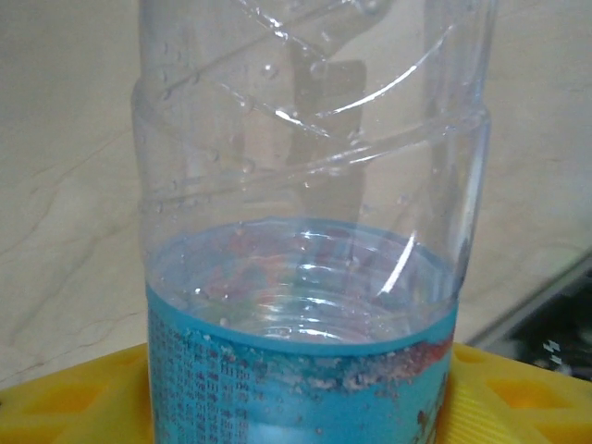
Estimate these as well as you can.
What distance is point 40,221 from the camera at? Report lengths in inches. Number only.

7.0

Compute the depth of point 102,238 in camera coordinates. Report lengths in inches. Number only.

7.5

Distance from point 482,301 to point 33,426? Report lengths in inches. Number only.

13.6

which one is more distant point 386,138 or point 33,426

point 386,138

the depth at point 155,217? Report lengths in inches. Number only.

8.0

what depth is point 482,301 at
Report lengths in inches. Number only.

12.8

Along the viewing direction, how far away is point 221,108? Report lengths in inches. Number only.

8.4

